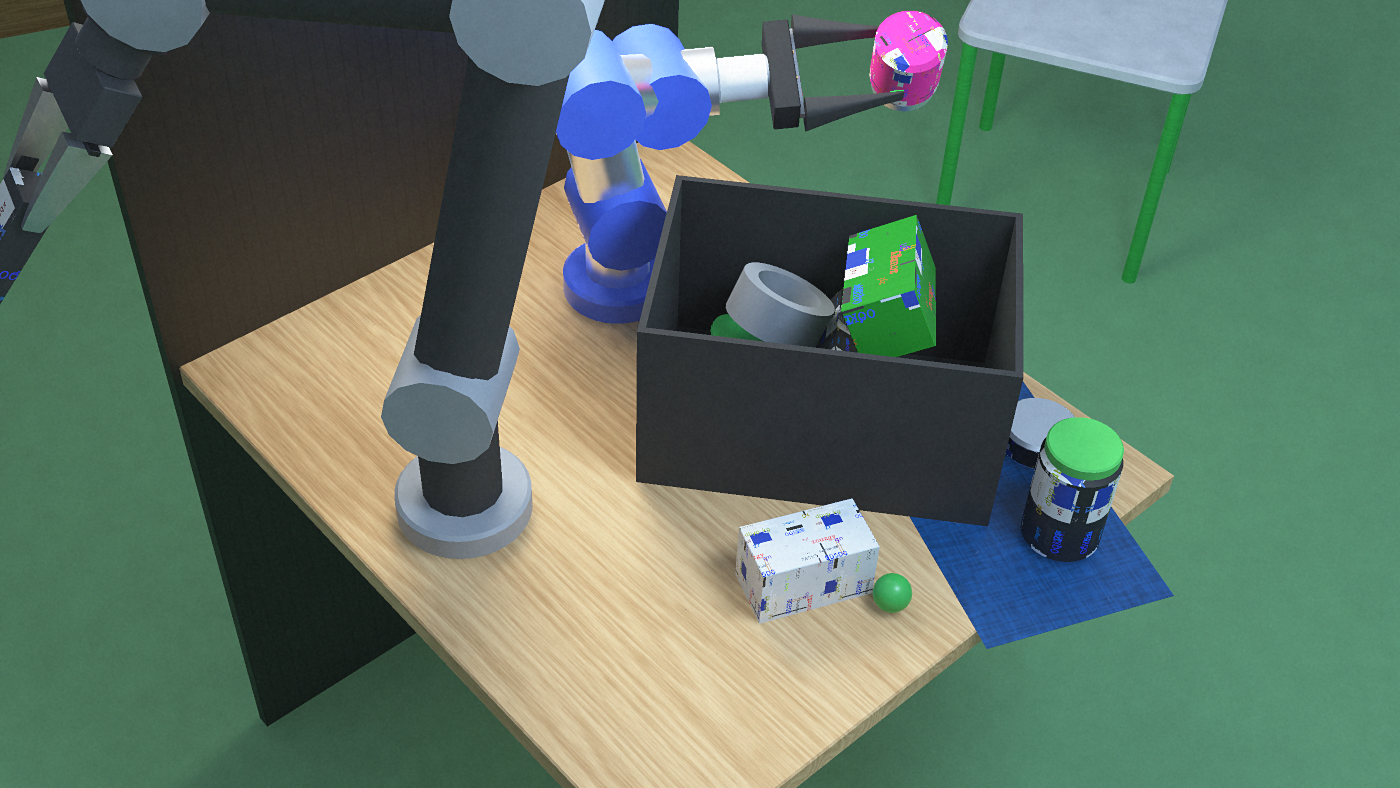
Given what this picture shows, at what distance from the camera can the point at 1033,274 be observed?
3.145 metres

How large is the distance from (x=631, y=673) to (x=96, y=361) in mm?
1682

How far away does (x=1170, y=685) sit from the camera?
246.4cm

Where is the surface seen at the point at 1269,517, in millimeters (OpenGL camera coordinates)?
(950, -206, -2714)

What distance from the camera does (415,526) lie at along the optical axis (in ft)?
5.455

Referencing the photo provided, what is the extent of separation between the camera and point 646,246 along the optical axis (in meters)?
1.880

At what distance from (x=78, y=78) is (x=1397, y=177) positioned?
2.826 metres

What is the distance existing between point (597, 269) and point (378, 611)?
29.44 inches

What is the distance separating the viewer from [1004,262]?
5.912 feet

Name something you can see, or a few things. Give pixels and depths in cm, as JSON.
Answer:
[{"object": "ball", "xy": [892, 592], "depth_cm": 161.9}]

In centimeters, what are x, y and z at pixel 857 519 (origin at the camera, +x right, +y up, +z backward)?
(15.8, -12.6, -163.4)

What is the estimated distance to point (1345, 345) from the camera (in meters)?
3.028

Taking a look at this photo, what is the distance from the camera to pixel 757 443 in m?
1.693

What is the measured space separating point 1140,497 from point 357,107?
97.0 centimetres

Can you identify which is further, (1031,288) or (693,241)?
(1031,288)

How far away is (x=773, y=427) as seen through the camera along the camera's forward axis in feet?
5.489

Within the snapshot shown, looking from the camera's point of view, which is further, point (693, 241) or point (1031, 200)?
point (1031, 200)

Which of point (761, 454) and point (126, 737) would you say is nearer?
point (761, 454)
